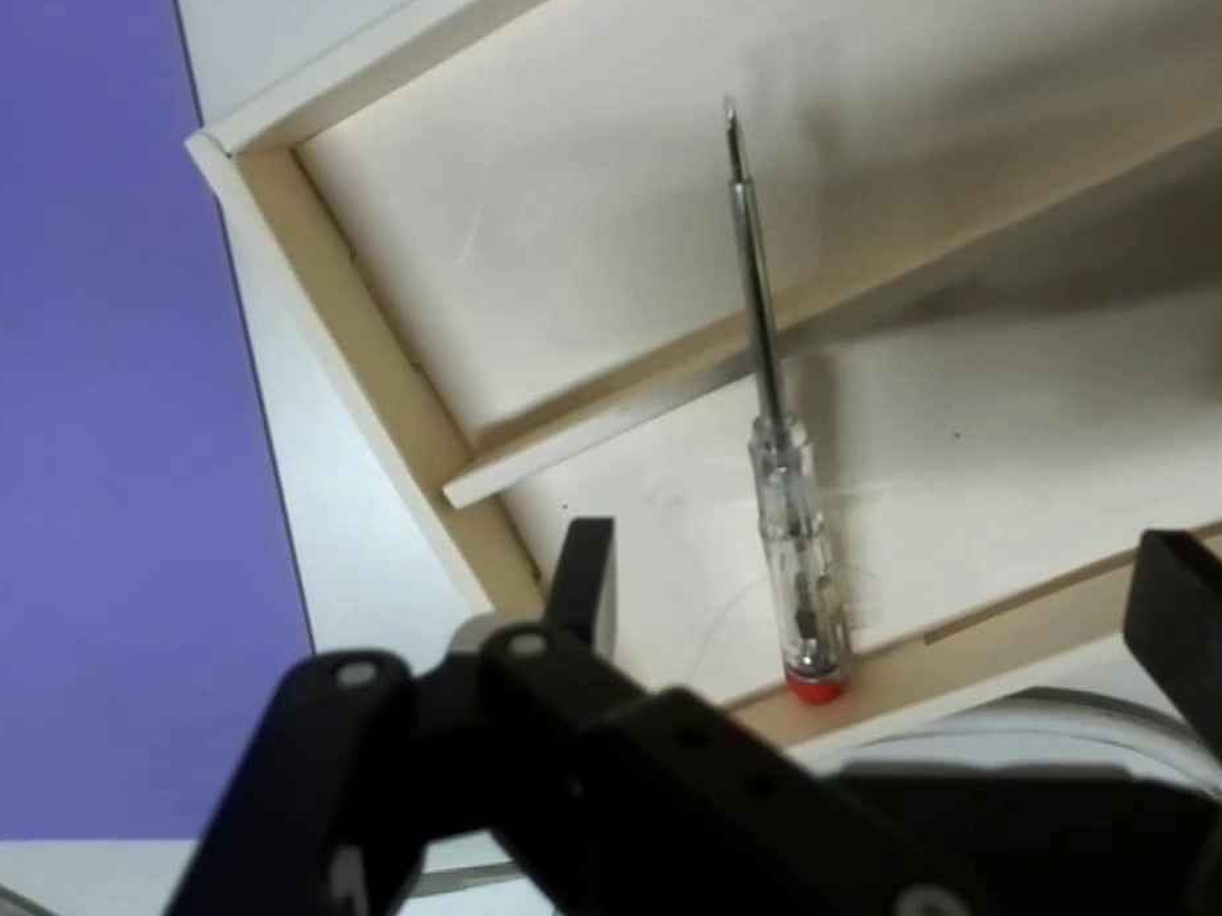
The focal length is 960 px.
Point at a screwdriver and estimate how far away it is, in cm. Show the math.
Position in the image: (785, 488)
Edges: (726, 120), (825, 702)
Size in the image = sqrt((825 - 726)^2 + (702 - 120)^2) = 590 px
Actual size: about 13.5 cm
Distance from the camera = focal length * actual size / size in the image = 960 * 13.5 / 590 = 22.0 cm
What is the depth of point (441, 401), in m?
0.228
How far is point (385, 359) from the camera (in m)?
0.216
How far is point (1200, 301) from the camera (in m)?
0.207
